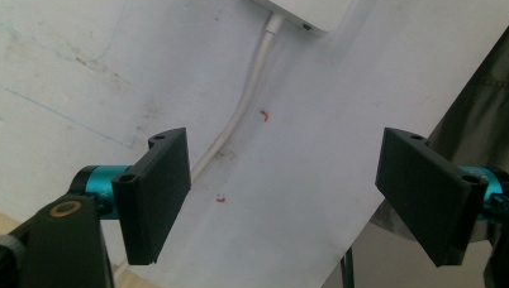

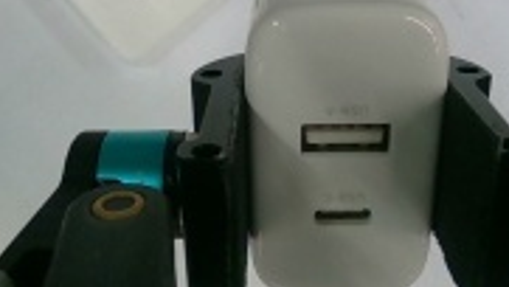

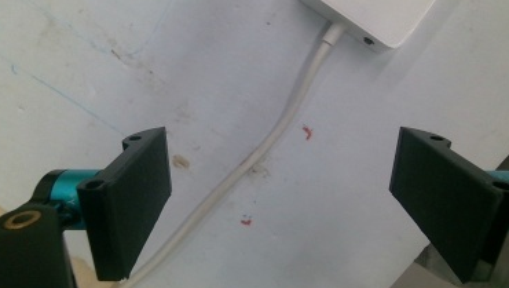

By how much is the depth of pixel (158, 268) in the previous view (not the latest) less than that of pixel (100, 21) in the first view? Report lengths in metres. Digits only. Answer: 0.18
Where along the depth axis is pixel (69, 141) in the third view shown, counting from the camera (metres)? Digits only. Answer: 0.27
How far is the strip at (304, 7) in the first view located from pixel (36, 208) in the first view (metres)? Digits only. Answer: 0.33
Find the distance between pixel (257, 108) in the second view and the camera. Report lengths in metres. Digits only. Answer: 0.10
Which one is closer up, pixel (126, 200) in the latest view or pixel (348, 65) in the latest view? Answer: pixel (126, 200) in the latest view
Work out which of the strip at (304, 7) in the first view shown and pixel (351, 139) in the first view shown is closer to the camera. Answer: strip at (304, 7) in the first view shown
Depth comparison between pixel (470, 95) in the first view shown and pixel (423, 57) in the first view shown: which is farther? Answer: pixel (470, 95) in the first view shown
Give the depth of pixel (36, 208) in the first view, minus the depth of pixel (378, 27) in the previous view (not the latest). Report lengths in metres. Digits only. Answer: 0.20
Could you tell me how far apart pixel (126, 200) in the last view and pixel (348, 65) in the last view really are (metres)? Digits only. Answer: 0.21
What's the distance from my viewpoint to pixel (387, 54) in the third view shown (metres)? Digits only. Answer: 0.23
